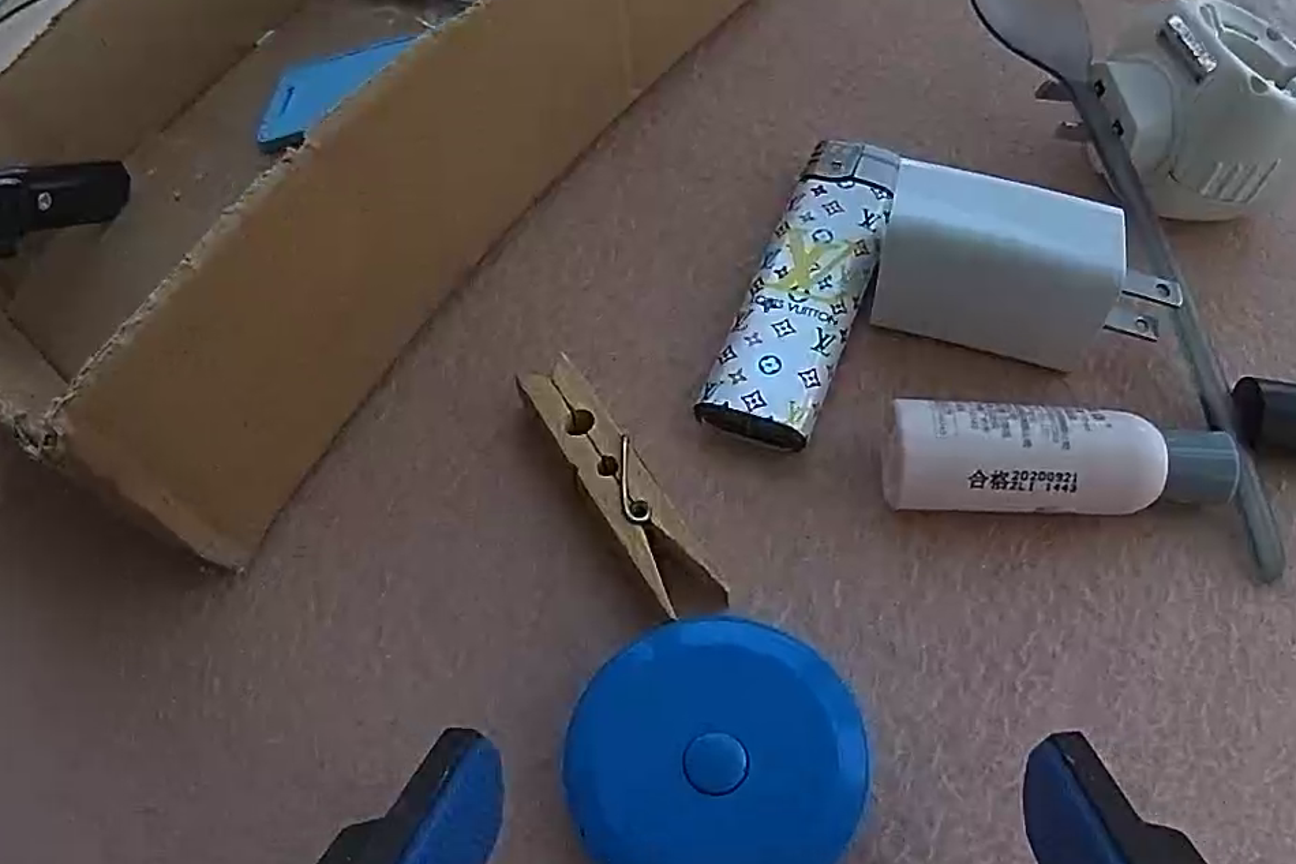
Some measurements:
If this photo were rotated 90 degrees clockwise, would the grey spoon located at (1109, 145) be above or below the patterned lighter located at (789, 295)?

below

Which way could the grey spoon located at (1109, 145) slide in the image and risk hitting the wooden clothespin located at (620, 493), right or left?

left

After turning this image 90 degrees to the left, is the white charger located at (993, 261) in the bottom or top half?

top

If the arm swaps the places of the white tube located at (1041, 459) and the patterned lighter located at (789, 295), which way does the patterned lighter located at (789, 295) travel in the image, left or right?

right

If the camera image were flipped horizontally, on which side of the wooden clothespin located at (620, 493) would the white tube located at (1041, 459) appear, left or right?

left

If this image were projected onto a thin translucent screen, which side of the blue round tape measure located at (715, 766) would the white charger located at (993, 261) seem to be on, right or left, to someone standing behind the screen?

left

